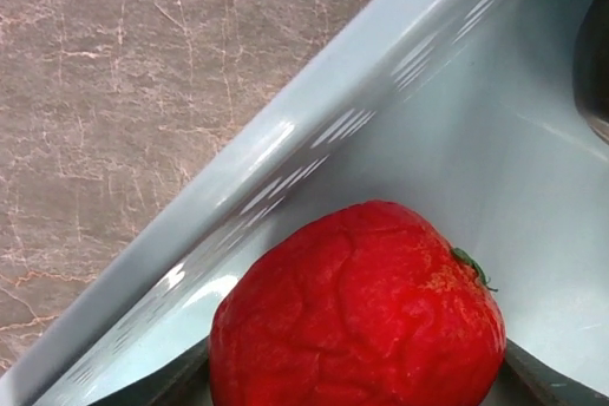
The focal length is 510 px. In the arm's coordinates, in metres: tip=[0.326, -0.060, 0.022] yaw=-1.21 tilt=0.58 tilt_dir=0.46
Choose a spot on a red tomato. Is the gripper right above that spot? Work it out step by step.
Red tomato: pixel (357, 348)
Where the gripper would land: (358, 342)
Gap right in the image ≈ 0.003 m
Gap up in the image ≈ 0.022 m
Image right, in the arm's axes = (cos(yaw), sin(yaw)) = (cos(-1.21), sin(-1.21)) = (0.353, -0.936)
Image up, in the arm's axes = (-sin(yaw), cos(yaw)) = (0.936, 0.353)
Move = gap right × image right + gap up × image up = 0.003 × (0.353, -0.936) + 0.022 × (0.936, 0.353) = (0.022, 0.005) m
Goal = tip + move = (0.326, -0.060) + (0.022, 0.005) = (0.348, -0.055) m
Distance to move = √(0.022² + 0.005²) = 0.023 m
Lined up (within 0.02 m)? 0.023 ≥ 0.02, so no
